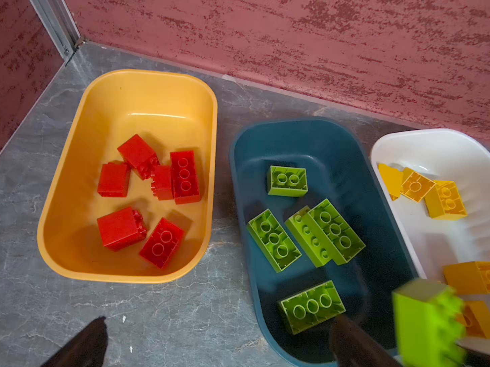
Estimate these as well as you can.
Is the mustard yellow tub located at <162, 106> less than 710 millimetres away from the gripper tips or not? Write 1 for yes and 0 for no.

1

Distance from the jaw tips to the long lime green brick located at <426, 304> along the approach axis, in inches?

1.3

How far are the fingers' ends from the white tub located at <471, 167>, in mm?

400

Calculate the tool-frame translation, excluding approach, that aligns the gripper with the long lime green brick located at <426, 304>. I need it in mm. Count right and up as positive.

[127, -27]

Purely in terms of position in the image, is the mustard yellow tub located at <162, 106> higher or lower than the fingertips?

higher

